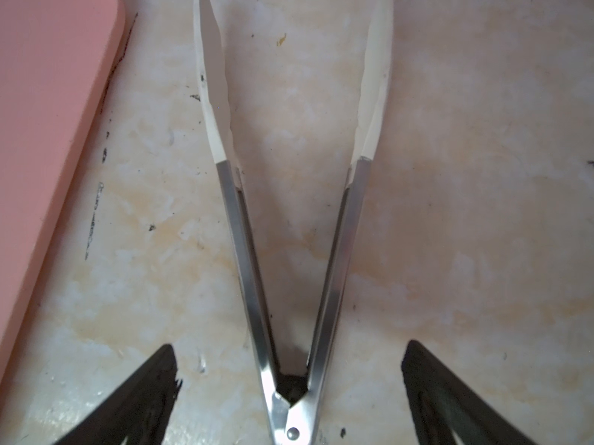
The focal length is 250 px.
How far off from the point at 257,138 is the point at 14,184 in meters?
0.140

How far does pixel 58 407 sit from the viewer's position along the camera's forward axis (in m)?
0.131

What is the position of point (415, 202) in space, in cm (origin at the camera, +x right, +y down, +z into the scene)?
(6.7, -1.1, 14.7)

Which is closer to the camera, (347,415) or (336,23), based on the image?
(347,415)

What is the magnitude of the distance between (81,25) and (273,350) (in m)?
0.212

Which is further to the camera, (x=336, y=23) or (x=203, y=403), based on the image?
(x=336, y=23)

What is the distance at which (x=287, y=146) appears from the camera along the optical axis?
147 mm

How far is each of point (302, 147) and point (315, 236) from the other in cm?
4.9

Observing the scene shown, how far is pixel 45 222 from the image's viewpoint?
0.422 ft

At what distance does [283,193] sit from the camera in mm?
145

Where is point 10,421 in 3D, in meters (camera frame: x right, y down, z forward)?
(-0.152, 0.098, 0.130)

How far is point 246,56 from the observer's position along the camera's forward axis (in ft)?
0.499

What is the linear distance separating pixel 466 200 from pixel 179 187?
0.164m

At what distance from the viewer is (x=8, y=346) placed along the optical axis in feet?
0.411

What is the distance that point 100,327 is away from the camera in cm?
13.6

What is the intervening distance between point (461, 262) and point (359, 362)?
0.249ft

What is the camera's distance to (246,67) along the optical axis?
0.151 metres

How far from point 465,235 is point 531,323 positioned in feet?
0.180

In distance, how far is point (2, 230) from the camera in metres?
0.135

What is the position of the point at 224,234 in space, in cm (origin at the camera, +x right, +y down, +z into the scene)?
(-4.1, 0.6, 14.2)
